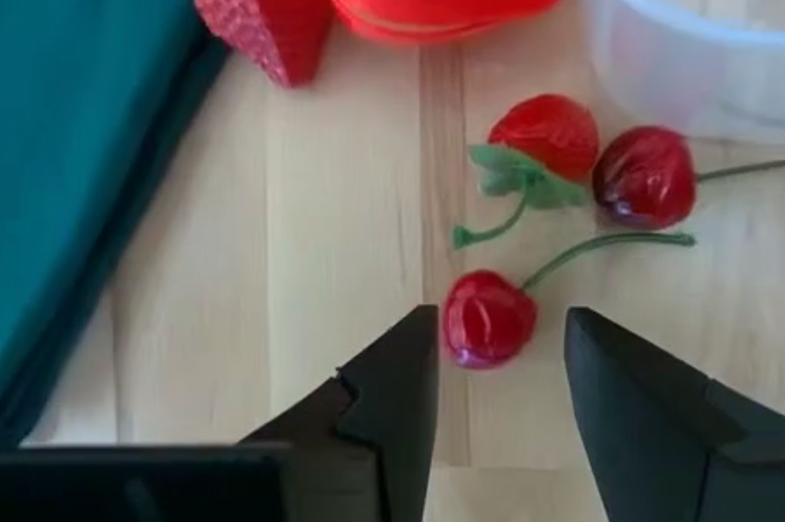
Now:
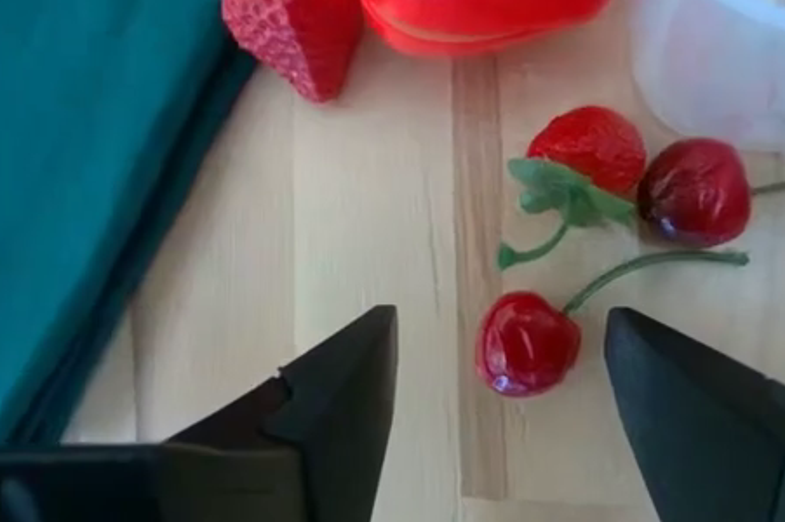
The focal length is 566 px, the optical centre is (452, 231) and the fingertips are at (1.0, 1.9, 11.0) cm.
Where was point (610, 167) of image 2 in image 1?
[563, 153]
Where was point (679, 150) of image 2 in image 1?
[630, 138]
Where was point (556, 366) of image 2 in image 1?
[512, 339]
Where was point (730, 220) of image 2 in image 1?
[675, 204]
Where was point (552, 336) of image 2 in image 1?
[510, 312]
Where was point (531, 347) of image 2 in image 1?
[490, 322]
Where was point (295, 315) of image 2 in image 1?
[268, 295]
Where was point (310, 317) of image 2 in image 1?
[283, 297]
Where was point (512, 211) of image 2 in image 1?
[474, 193]
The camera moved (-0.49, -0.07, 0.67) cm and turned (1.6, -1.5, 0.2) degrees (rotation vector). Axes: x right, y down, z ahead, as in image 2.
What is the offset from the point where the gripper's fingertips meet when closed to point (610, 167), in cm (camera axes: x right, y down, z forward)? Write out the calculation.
Match in image 1: (563, 153)
Lens distortion: small
Without the rotation = (563, 153) rotated by (-1.6, 1.5, -0.2) degrees = (578, 168)
Shift in x = 578 - 610 = -32 px
Pixels from centre = 578 - 452 = 126 px
Depth = (focal length * move right - pixels from centre * move ahead) / shift = (566 * (-0.49) - 126 * 0.67) / (-32) = (-277.34 - 84.42) / (-32) = -361.76 / (-32) = 11.3 cm
Right of the camera = (x - centre x) * depth / focal length = (610 - 452) * 11.3 / 566 = 3.2 cm
Down from the camera = (y - centre y) * depth / focal length = (167 - 231) * 11.3 / 566 = -1.3 cm
Offset = (right, down, depth) - fingertips = (3.2, -1.3, 11.3) - (1.0, 1.9, 11.0) = (2.2, -3.2, 0.3) cm
Would closing now pinch that exact spot? no
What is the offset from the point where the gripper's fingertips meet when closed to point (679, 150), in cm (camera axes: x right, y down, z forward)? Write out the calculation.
Match in image 1: (630, 138)
Lens distortion: small
Without the rotation = (630, 138) rotated by (-1.6, 1.5, -0.2) degrees = (645, 153)
Shift in x = 645 - 679 = -34 px
Pixels from centre = 645 - 452 = 193 px
Depth = (focal length * move right - pixels from centre * move ahead) / shift = (566 * (-0.49) - 193 * 0.67) / (-34) = (-277.34 - 129.31) / (-34) = -406.65 / (-34) = 12.0 cm
Right of the camera = (x - centre x) * depth / focal length = (679 - 452) * 12.0 / 566 = 4.8 cm
Down from the camera = (y - centre y) * depth / focal length = (150 - 231) * 12.0 / 566 = -1.7 cm
Offset = (right, down, depth) - fingertips = (4.8, -1.7, 12.0) - (1.0, 1.9, 11.0) = (3.8, -3.6, 1.0) cm
Would closing now pinch that exact spot? no
